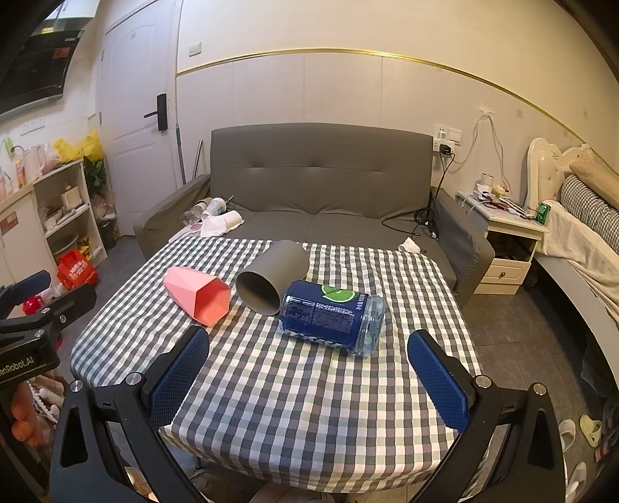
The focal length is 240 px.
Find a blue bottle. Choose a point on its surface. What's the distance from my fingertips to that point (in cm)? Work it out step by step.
Where the fingertips would meet: pixel (311, 325), depth ≈ 12.9 cm
Blue bottle: pixel (334, 317), depth ≈ 23.9 cm
Forward = object depth - fingertip depth = 23.9 - 12.9 = 11.0 cm
Right of the fingertips ≈ 2.4 cm
Down from the fingertips ≈ 2.2 cm
Total distance = √(forward² + right² + down²) = √(11.0² + 2.4² + 2.2²) = 11.5 cm
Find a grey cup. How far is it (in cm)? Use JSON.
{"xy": [274, 269], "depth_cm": 29.9}
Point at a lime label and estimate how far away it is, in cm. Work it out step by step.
Pixel: (334, 294)
Edges: (322, 292), (353, 298)
Apparent span = √((353 - 322)² + (298 - 292)²) = 32 px
True span ≈ 3.5 cm
Depth = focal length × true span / apparent span = 240 × 3.5 / 32 = 26.2 cm
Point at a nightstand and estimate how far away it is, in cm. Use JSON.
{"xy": [514, 238], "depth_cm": 91.5}
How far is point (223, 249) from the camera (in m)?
0.463
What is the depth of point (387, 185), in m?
1.073
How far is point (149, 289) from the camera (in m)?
0.350
